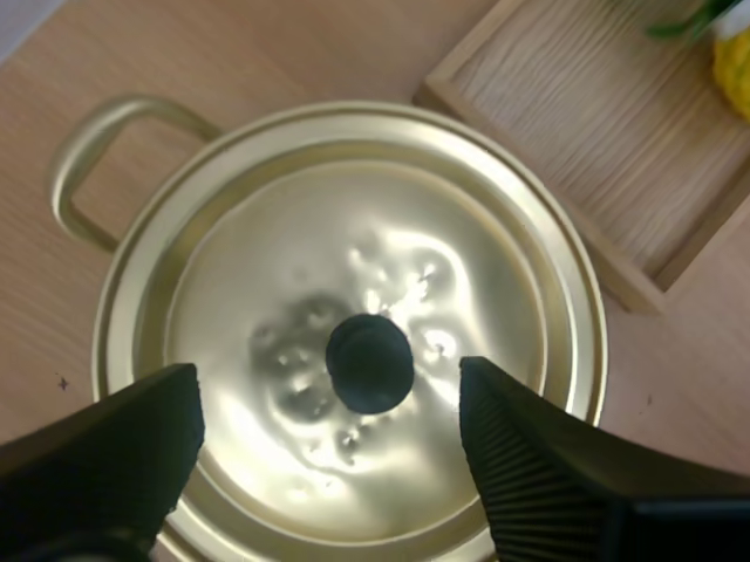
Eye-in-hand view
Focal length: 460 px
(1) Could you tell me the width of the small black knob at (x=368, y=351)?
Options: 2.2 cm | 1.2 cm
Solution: 2.2 cm
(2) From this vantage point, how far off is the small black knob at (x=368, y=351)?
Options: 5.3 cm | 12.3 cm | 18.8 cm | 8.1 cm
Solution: 12.3 cm
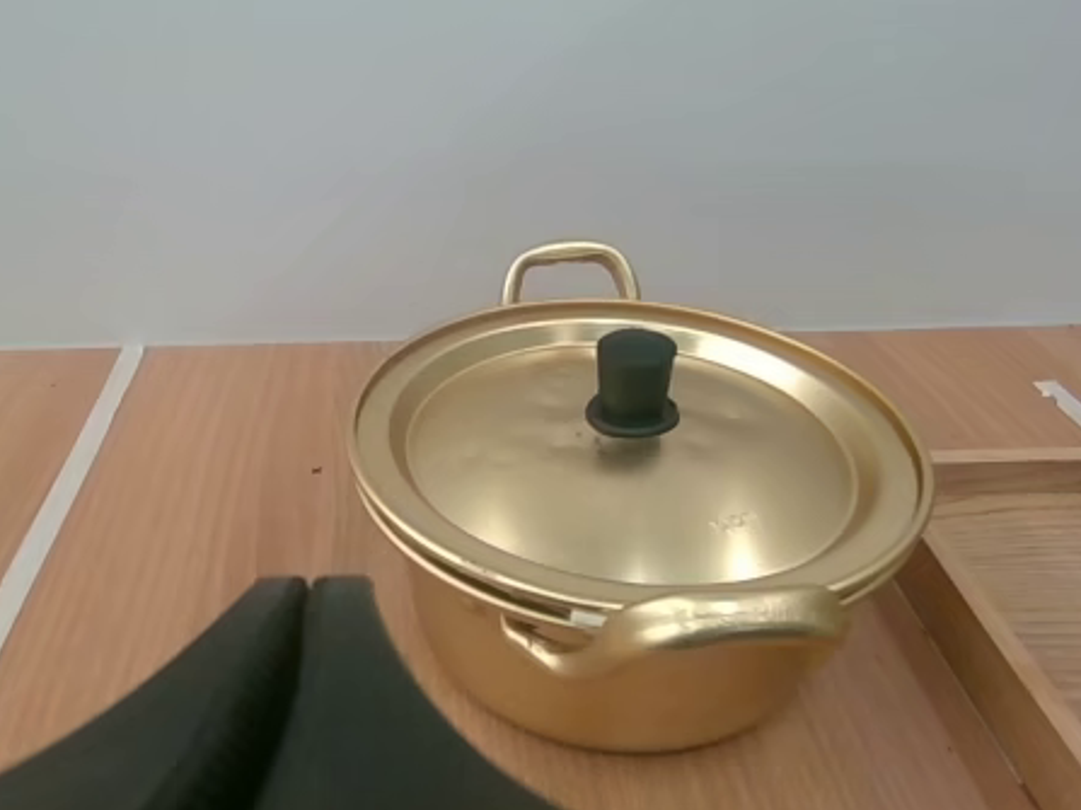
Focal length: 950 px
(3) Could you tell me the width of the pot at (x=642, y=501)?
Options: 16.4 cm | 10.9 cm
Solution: 16.4 cm
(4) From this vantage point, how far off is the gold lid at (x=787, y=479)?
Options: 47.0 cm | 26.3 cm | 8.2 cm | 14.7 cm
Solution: 26.3 cm
